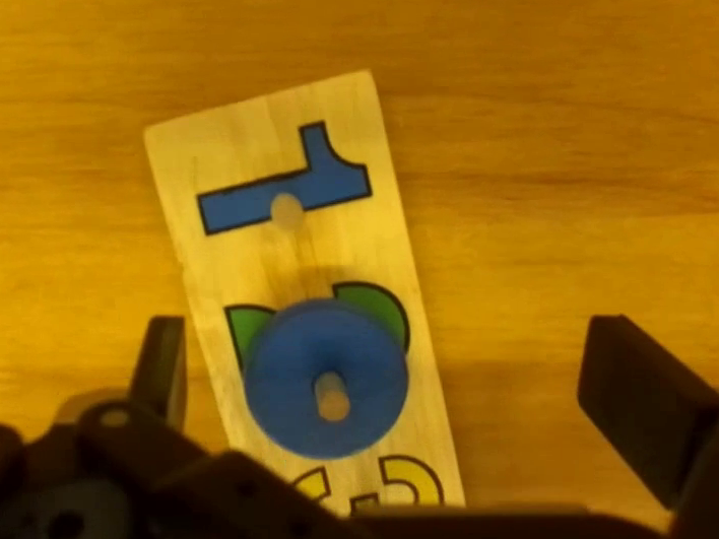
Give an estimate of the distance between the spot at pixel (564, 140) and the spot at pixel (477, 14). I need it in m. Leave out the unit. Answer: 0.037
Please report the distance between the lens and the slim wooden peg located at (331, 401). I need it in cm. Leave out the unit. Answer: 17.4
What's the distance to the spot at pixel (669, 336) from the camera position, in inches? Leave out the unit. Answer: 8.0
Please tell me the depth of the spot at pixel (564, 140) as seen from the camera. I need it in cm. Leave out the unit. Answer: 18.9
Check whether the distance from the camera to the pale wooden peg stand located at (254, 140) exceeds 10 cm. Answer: Yes
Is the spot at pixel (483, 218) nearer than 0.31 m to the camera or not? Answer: Yes
